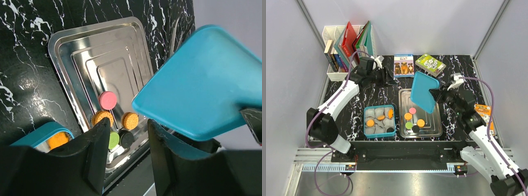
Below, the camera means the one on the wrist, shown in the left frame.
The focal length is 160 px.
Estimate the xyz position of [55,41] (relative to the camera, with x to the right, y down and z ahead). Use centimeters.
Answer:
(-13.8, -10.4, 28.6)

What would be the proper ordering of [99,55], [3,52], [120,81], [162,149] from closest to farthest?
1. [162,149]
2. [3,52]
3. [99,55]
4. [120,81]

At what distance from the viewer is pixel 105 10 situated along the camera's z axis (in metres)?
0.360

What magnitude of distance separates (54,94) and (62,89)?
0.018 metres

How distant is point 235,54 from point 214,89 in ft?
0.171

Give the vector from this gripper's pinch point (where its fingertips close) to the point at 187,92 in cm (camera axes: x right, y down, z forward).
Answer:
(8.0, -3.0, 7.1)

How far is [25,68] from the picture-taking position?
0.269 meters

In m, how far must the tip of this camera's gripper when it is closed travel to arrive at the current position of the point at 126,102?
0.284

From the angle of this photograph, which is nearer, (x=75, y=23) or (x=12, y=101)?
(x=12, y=101)

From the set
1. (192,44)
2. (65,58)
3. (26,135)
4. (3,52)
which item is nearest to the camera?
(192,44)

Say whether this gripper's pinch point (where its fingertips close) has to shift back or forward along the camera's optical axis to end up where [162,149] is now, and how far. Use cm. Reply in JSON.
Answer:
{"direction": "back", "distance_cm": 6.9}

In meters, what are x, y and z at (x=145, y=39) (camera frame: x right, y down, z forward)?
(0.037, -0.167, 0.441)

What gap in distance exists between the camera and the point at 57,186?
0.046 metres

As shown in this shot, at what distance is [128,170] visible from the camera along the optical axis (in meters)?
0.479

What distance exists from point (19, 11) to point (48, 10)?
45mm

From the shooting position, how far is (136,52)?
43.4 cm

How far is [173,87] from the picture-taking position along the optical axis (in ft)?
0.693

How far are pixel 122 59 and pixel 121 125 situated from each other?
0.174 metres

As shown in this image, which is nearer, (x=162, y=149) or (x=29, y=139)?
(x=162, y=149)

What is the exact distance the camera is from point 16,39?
256 millimetres

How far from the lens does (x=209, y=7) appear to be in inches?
23.99

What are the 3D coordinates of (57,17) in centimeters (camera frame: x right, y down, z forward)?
(-13.7, -15.3, 29.4)

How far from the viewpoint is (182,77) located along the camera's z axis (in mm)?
200

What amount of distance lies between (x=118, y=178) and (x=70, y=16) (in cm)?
42.5

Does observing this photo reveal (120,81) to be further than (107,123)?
Yes

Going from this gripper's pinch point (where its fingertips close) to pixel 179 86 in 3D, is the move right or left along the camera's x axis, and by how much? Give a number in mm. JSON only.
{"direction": "right", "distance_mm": 65}

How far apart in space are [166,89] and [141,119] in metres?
0.274
